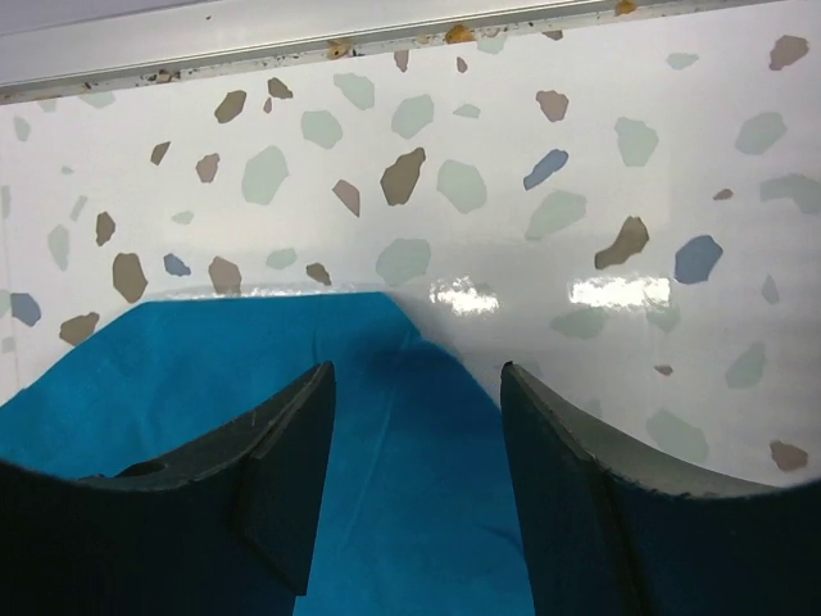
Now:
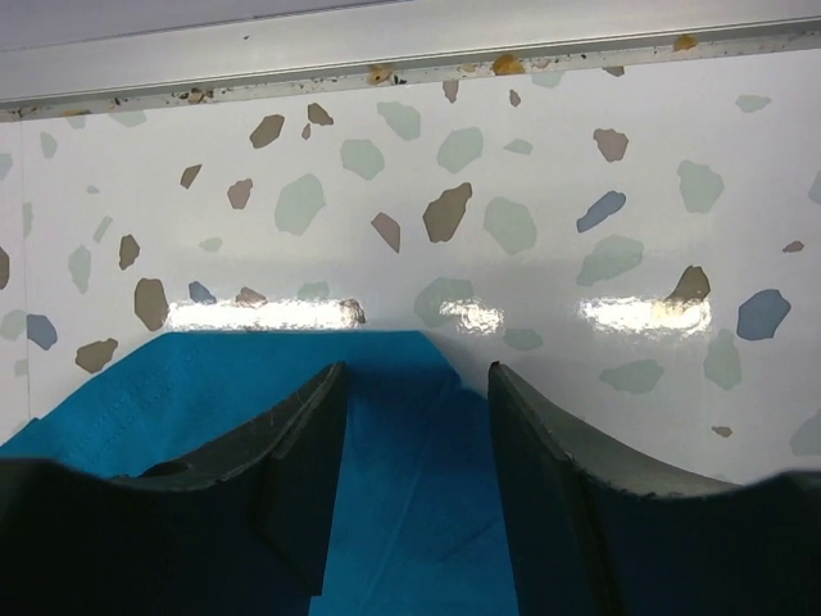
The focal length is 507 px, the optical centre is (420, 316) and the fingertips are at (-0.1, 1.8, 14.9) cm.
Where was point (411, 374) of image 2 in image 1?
[374, 329]
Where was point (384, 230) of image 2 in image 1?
[344, 196]
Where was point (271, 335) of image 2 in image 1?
[242, 301]
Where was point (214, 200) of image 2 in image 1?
[184, 175]
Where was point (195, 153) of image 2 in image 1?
[163, 131]
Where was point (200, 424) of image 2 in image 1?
[179, 383]
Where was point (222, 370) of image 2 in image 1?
[198, 333]
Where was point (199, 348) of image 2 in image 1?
[175, 315]
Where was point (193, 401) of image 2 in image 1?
[171, 363]
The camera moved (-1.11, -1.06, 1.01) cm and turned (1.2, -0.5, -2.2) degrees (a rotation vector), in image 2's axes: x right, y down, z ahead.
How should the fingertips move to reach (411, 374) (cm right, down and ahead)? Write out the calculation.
Same point in image 1: (374, 329)
Lens distortion: small
Corrected for the turn = (374, 329) rotated by (-1.2, 0.5, 2.2) degrees = (378, 338)
Disparity in y = 338 - 374 = -36 px
Pixels from centre = 338 - 316 = 22 px
Depth = (focal length * move down - pixels from centre * move ahead) / disparity = (507 * (-1.06) - 22 * 1.01) / (-36) = (-537.42 - 22.22) / (-36) = -559.64 / (-36) = 15.5 cm
Right of the camera = (x - centre x) * depth / focal length = (411 - 420) * 15.5 / 507 = -0.3 cm
Down from the camera = (y - centre y) * depth / focal length = (374 - 316) * 15.5 / 507 = 1.8 cm
Offset = (right, down, depth) - fingertips = (-0.3, 1.8, 15.5) - (-0.1, 1.8, 14.9) = (-0.2, 0.0, 0.6) cm
Between the fingers? yes
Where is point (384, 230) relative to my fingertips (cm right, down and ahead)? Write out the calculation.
Same point in image 1: (344, 196)
Lens distortion: small
Corrected for the turn = (344, 196) rotated by (-1.2, 0.5, 2.2) degrees = (353, 205)
Disparity in x = 353 - 384 = -31 px
Pixels from centre = 353 - 420 = -67 px
Depth = (focal length * move right - pixels from centre * move ahead) / disparity = (507 * (-1.11) - (-67) * 1.01) / (-31) = (-562.77 - (-67.67)) / (-31) = -495.1 / (-31) = 16.0 cm
Right of the camera = (x - centre x) * depth / focal length = (384 - 420) * 16.0 / 507 = -1.1 cm
Down from the camera = (y - centre y) * depth / focal length = (230 - 316) * 16.0 / 507 = -2.7 cm
Offset = (right, down, depth) - fingertips = (-1.1, -2.7, 16.0) - (-0.1, 1.8, 14.9) = (-1.0, -4.5, 1.1) cm
Between the fingers? no
